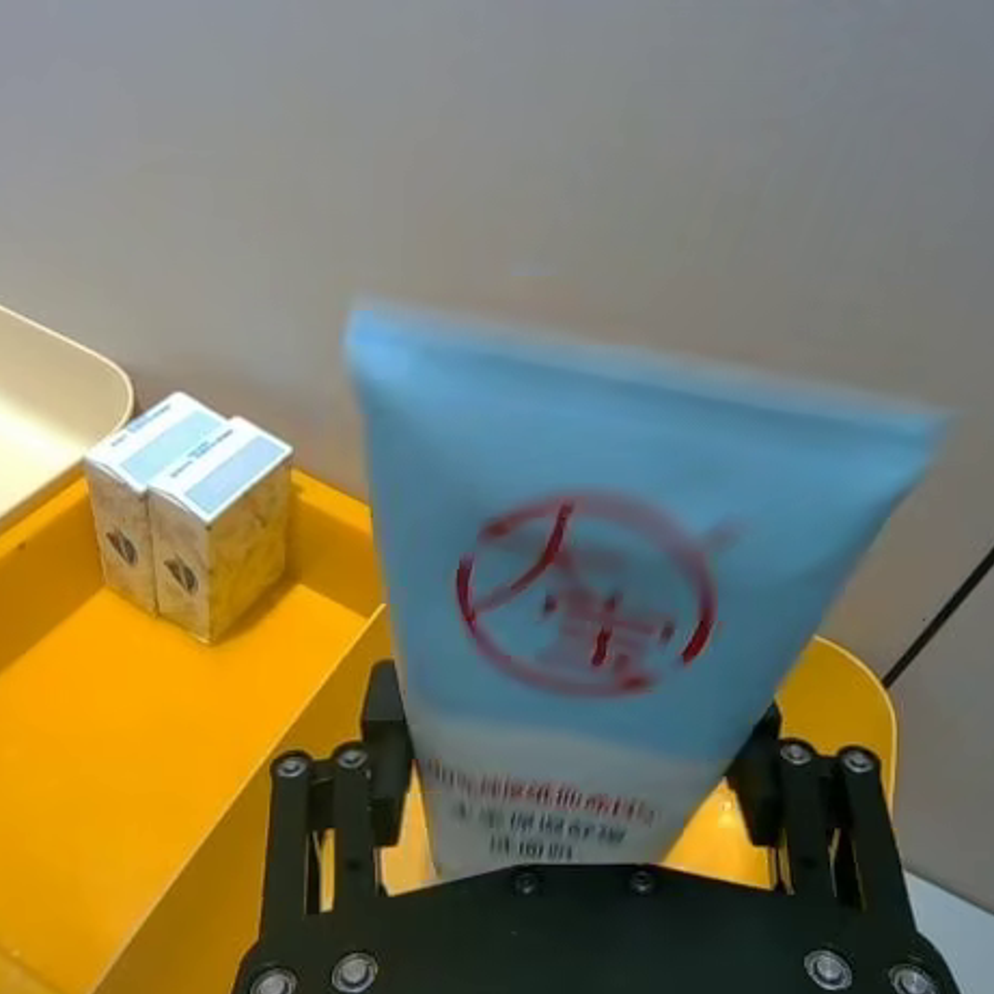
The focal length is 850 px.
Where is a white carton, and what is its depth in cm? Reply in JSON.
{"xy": [221, 505], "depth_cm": 36.9}
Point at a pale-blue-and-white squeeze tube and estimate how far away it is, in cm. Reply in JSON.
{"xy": [624, 533], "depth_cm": 10.0}
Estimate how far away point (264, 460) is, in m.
0.392
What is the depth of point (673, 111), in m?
0.256
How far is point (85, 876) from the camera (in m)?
0.354
